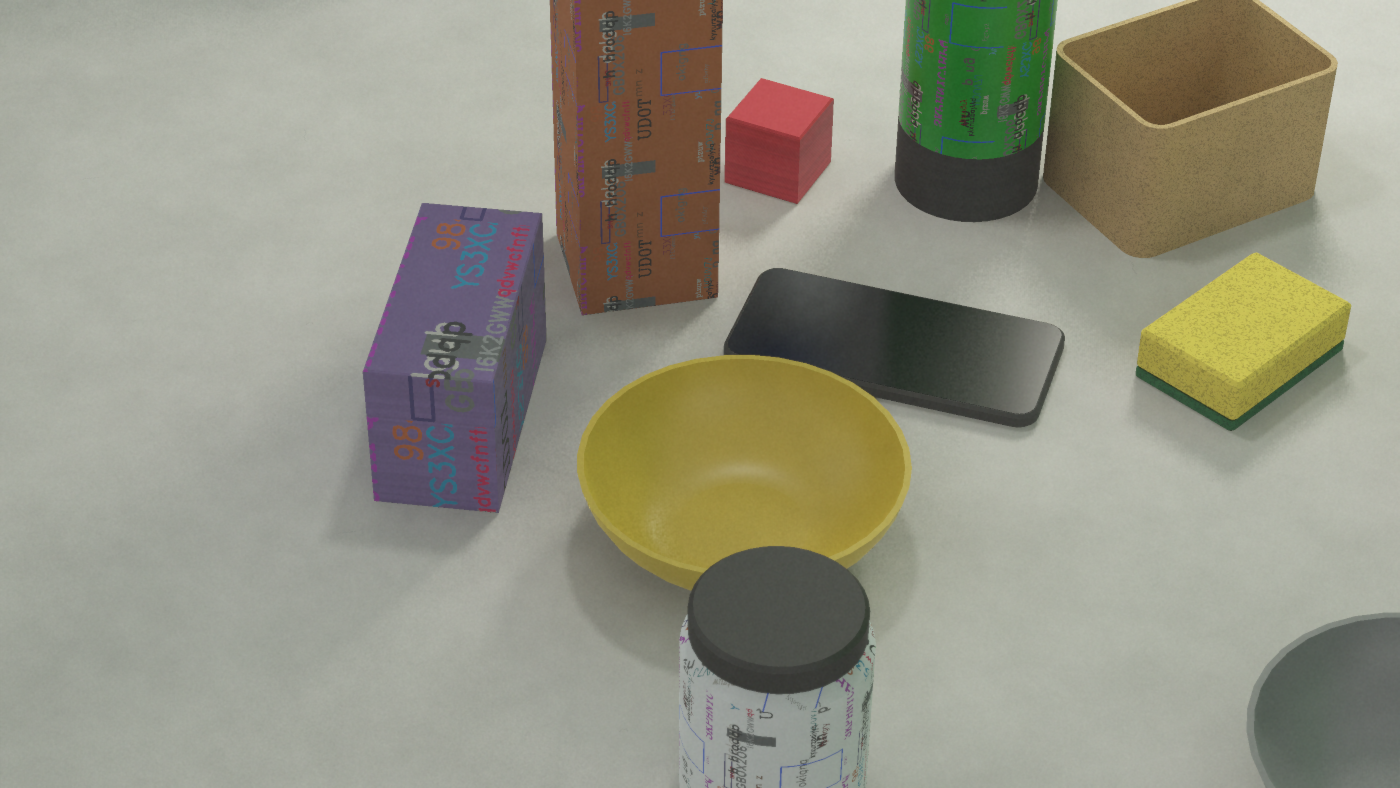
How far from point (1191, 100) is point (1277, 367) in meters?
0.236

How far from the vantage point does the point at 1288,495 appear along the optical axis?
4.300 feet

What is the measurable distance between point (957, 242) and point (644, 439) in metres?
0.241

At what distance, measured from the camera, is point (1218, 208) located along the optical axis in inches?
57.21

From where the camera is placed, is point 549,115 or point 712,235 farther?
point 549,115

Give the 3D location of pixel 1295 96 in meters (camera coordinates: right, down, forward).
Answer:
(0.301, -0.150, 1.433)

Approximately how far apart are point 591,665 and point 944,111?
1.227 feet

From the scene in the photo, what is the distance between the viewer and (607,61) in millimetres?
1314

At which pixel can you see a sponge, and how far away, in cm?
(1242, 340), 135.1 cm

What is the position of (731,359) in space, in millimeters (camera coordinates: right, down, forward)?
(15, -16, 1314)

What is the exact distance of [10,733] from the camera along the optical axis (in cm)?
118.9

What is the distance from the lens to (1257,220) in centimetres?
147.4

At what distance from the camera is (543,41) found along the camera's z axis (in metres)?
1.597

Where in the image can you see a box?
(456,358)

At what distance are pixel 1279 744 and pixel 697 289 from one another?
396 mm

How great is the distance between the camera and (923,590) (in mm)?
1260

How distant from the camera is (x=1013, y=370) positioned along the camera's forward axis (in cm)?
136.5

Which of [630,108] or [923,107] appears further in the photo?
[923,107]
